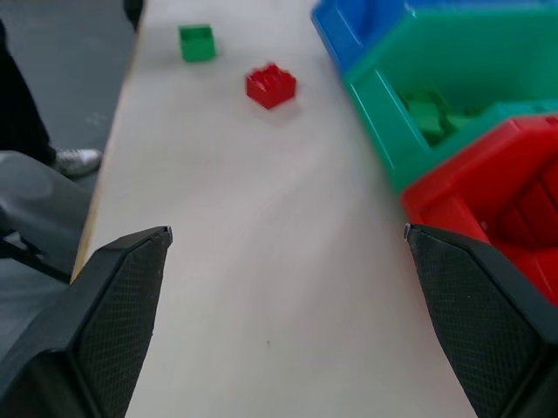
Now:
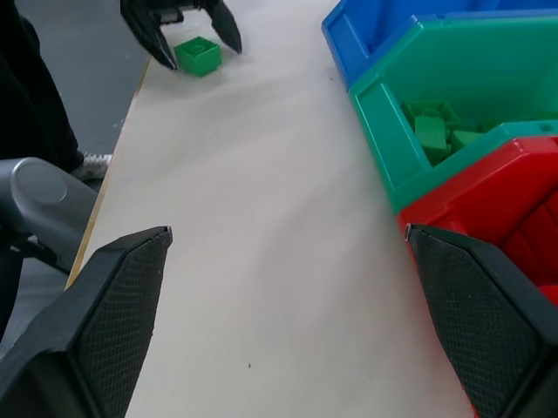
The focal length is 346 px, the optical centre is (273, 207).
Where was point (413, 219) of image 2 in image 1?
[416, 198]
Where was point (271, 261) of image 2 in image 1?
[279, 244]
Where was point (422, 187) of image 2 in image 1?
[423, 168]
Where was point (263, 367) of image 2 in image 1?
[281, 345]
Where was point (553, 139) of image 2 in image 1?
[546, 119]
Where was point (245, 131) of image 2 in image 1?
[241, 119]
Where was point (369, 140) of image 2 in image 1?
[367, 125]
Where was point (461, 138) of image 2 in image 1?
[453, 122]
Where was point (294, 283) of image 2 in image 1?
[303, 264]
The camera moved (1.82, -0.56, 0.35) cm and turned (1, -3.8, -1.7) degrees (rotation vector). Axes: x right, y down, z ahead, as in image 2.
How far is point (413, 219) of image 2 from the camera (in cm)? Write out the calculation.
In image 1: (416, 198)
Lens distortion: small
With the camera's turn undone = (416, 198) rotated by (-1, 3.8, 1.7) degrees = (444, 209)
Parallax in x = 444 − 413 = 31 px
Pixels from centre = 444 − 273 = 171 px
Depth = (focal length × move right − pixels from centre × move ahead) / parallax = (346 × 1.82 − 171 × 0.35) / 31 = (629.72 − 59.85) / 31 = 569.87 / 31 = 18.4 cm
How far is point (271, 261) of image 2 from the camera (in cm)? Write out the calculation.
In image 1: (279, 244)
Lens distortion: small
With the camera's turn undone = (279, 244) rotated by (-1, 3.8, 1.7) degrees = (301, 251)
Parallax in x = 301 − 271 = 30 px
Pixels from centre = 301 − 273 = 28 px
Depth = (focal length × move right − pixels from centre × move ahead) / parallax = (346 × 1.82 − 28 × 0.35) / 30 = (629.72 − 9.8) / 30 = 619.92 / 30 = 20.7 cm
